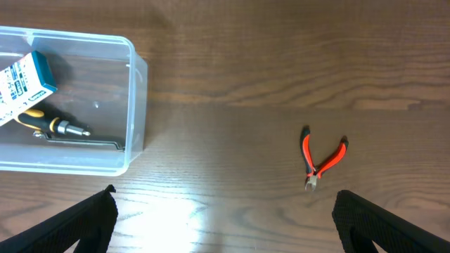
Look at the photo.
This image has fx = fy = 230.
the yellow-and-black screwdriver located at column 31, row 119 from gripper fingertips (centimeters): 41.4
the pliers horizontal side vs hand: right
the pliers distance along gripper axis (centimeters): 26.2
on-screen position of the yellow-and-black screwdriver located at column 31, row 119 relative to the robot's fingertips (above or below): above
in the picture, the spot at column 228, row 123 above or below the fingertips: above
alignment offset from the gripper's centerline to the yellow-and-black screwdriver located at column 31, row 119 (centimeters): left 31.2, down 7.2
